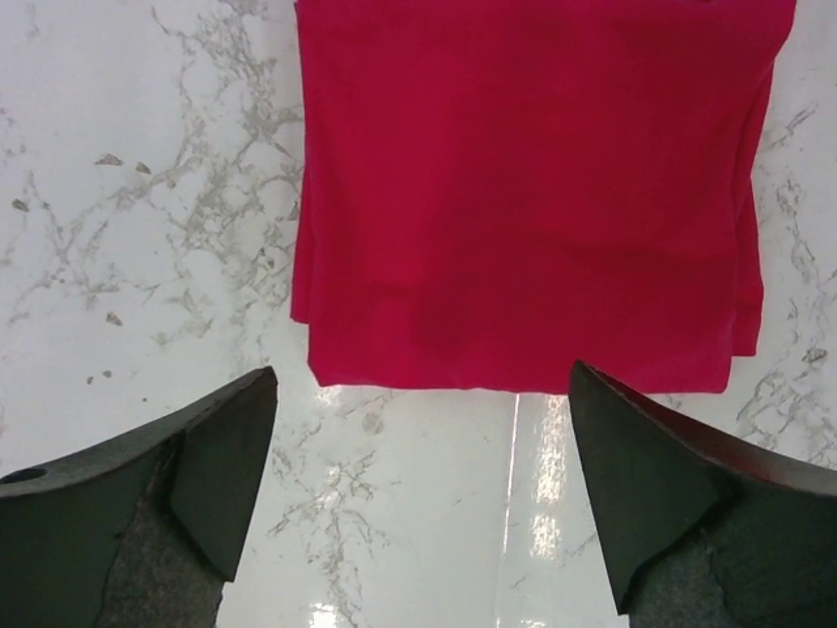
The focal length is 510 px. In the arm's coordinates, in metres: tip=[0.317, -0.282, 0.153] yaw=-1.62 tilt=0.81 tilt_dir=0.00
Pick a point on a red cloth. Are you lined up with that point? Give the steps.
Red cloth: pixel (527, 192)
Spot straight below the gripper: (434, 337)
Offset right in the picture ≈ 0.046 m
Offset up in the picture ≈ 0.070 m
Picture right, in the arm's axes = (cos(yaw), sin(yaw)) = (cos(-1.62), sin(-1.62)) = (-0.049, -0.999)
Picture up, in the arm's axes = (-sin(yaw), cos(yaw)) = (0.999, -0.049)
Move = offset right × picture right + offset up × picture up = 0.046 × (-0.049, -0.999) + 0.070 × (0.999, -0.049) = (0.068, -0.049) m
Goal = tip + move = (0.317, -0.282) + (0.068, -0.049) = (0.385, -0.331) m
Length of the move = √(0.068² + (-0.049)²) = 0.084 m
Lined up (within 0.02 m)? 0.084 ≥ 0.02, so no
